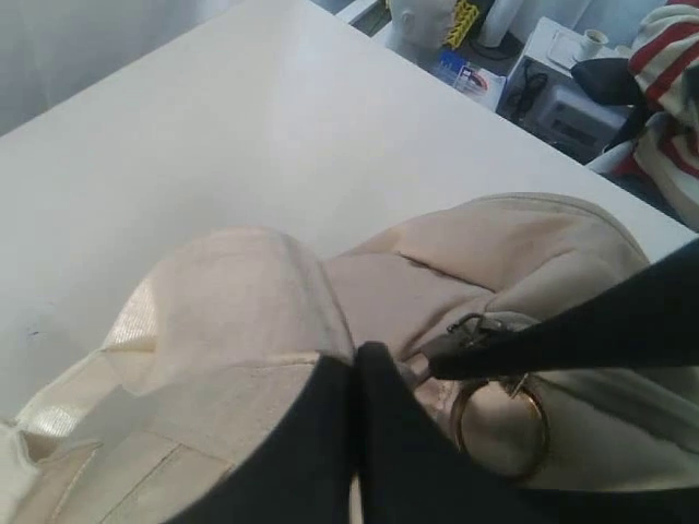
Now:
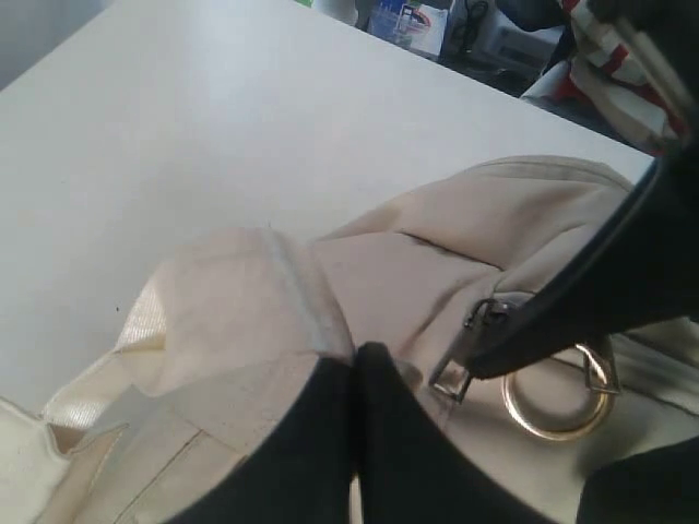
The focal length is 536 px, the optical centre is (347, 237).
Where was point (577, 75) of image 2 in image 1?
[641, 155]
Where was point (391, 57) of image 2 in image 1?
[469, 109]
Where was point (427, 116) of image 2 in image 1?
[502, 172]
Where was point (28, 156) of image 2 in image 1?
[102, 153]
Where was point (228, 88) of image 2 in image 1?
[306, 116]
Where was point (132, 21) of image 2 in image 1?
[220, 39]
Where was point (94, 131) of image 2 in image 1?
[170, 138]
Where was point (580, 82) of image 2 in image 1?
[644, 162]
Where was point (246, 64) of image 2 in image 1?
[325, 96]
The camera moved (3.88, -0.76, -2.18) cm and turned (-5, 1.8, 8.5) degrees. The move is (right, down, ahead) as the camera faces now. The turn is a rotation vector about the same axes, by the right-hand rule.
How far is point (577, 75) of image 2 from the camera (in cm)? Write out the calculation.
Same point in image 1: (641, 155)
Lens distortion: small
With the camera's turn undone = (641, 155) rotated by (5, -1.8, -8.5) degrees = (607, 66)
Disparity in x = 607 - 577 = 30 px
Pixels from centre = 607 - 347 = 260 px
Depth = (focal length * move right - pixels from centre * move ahead) / disparity = (536 * 3.88 - 260 * (-2.18)) / 30 = (2079.68 - (-566.8)) / 30 = 2646.48 / 30 = 88.2 cm
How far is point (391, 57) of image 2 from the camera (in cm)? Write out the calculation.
Same point in image 1: (469, 109)
Lens distortion: small
With the camera's turn undone = (469, 109) rotated by (5, -1.8, -8.5) degrees = (430, 44)
Disparity in x = 430 - 391 = 39 px
Pixels from centre = 430 - 347 = 83 px
Depth = (focal length * move right - pixels from centre * move ahead) / disparity = (536 * 3.88 - 83 * (-2.18)) / 39 = (2079.68 - (-180.94)) / 39 = 2260.62 / 39 = 58.0 cm
